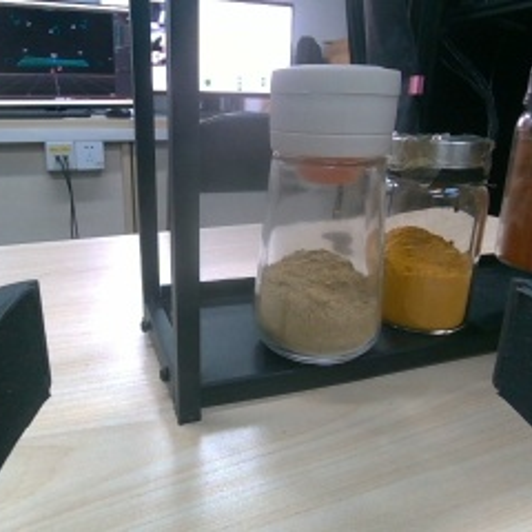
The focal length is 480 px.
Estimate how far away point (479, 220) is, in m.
0.31
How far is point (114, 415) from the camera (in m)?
0.24
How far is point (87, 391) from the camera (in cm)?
26.3
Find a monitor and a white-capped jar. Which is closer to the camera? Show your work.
Monitor: pixel (36, 56), depth ≈ 172.4 cm
White-capped jar: pixel (333, 105), depth ≈ 23.0 cm
Compare the depths: 23.0 < 172.4
Closer: white-capped jar
